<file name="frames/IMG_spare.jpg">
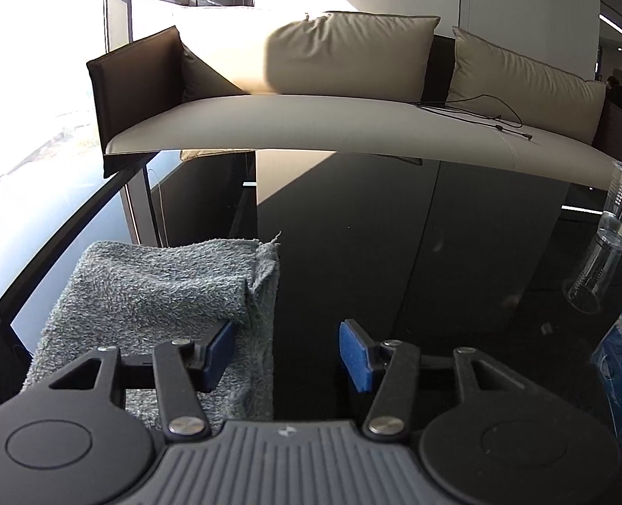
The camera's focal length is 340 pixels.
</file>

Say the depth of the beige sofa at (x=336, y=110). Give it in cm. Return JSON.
{"result_cm": 82.9}

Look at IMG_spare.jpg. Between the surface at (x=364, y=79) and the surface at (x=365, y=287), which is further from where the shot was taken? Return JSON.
{"result": "surface at (x=364, y=79)"}

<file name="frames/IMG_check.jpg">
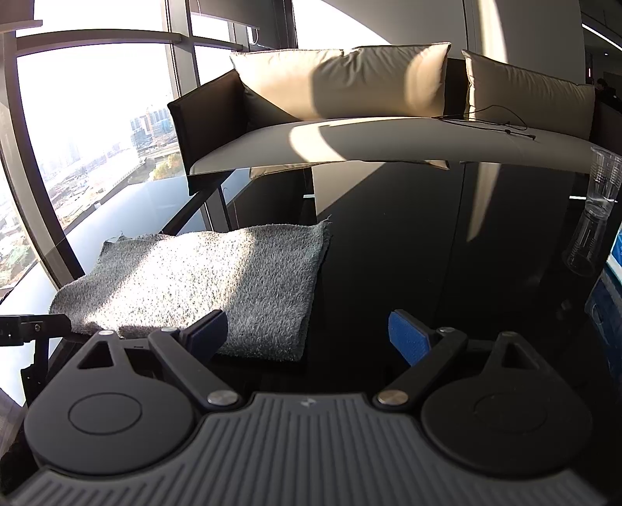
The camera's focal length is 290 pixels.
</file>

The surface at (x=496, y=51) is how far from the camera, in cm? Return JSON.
{"result_cm": 107.1}

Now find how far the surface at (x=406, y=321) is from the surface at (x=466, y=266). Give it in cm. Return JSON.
{"result_cm": 15.1}

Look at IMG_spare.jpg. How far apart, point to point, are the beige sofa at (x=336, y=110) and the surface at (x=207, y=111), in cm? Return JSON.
{"result_cm": 33.8}

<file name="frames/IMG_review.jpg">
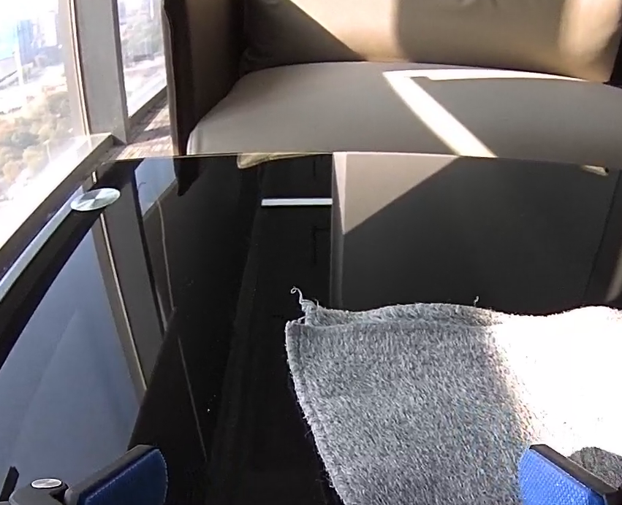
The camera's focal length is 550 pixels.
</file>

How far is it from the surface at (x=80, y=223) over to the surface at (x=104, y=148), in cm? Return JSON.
{"result_cm": 181.1}

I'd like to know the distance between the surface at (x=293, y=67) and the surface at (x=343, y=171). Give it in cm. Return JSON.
{"result_cm": 70.2}

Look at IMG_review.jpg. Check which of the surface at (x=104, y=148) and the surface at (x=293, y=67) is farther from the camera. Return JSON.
{"result": "surface at (x=104, y=148)"}

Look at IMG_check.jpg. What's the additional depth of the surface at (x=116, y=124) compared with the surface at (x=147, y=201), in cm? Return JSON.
{"result_cm": 83.9}

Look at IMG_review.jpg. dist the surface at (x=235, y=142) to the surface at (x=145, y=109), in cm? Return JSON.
{"result_cm": 195.7}

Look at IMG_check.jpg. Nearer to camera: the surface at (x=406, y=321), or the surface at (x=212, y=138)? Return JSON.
{"result": "surface at (x=406, y=321)"}

